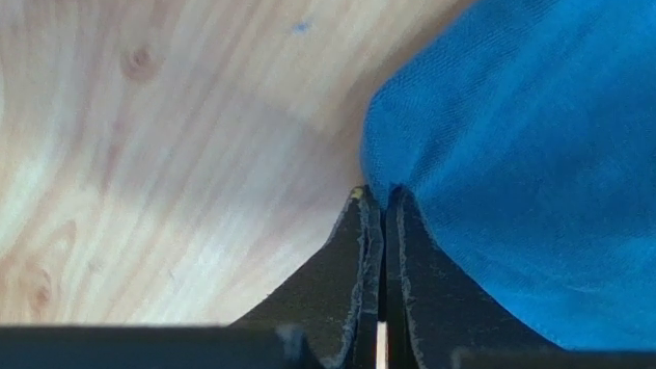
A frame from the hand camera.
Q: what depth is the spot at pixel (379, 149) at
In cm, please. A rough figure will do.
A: 14 cm
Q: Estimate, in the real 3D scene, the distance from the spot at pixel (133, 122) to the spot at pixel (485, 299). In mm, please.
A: 89 mm
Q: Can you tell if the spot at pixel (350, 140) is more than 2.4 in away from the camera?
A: yep
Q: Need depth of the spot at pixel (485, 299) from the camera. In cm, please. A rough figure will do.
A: 9 cm
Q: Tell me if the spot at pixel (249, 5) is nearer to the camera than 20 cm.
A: yep
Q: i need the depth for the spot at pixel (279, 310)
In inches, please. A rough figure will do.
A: 3 in
